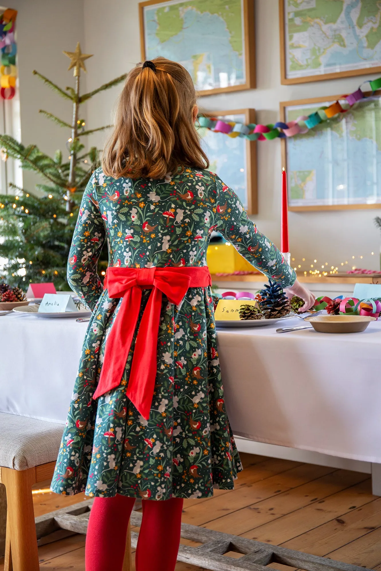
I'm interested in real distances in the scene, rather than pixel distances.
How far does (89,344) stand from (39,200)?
2.04 meters

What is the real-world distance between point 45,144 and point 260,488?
8.58 feet

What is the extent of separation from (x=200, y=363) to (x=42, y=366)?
52 cm

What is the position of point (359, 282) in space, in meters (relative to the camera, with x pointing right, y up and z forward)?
(0.80, 0.02, 3.09)

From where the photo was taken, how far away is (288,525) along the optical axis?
7.07 ft

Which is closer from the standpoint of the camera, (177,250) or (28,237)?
(177,250)

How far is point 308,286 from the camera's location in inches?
131

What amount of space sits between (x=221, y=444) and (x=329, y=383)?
25cm

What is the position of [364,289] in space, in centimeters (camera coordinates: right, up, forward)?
(41, -1, 154)

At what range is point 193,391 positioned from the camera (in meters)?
1.25

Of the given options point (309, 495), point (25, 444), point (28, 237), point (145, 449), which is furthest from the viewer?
point (28, 237)

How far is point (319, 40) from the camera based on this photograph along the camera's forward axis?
341 centimetres

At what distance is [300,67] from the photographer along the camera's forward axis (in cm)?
349

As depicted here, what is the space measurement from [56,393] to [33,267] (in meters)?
1.67

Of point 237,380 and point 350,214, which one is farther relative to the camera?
point 350,214

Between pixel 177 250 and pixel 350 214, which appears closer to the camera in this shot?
pixel 177 250

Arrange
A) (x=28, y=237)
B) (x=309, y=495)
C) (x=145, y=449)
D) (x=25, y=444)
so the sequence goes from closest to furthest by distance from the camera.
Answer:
1. (x=145, y=449)
2. (x=25, y=444)
3. (x=309, y=495)
4. (x=28, y=237)

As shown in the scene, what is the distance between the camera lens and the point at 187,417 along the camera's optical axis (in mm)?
1258

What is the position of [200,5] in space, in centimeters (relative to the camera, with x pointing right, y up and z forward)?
(6, 164, 382)

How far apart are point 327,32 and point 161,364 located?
8.88ft

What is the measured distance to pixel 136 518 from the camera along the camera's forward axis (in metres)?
2.05

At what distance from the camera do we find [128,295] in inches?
49.8

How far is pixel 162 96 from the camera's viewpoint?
125cm
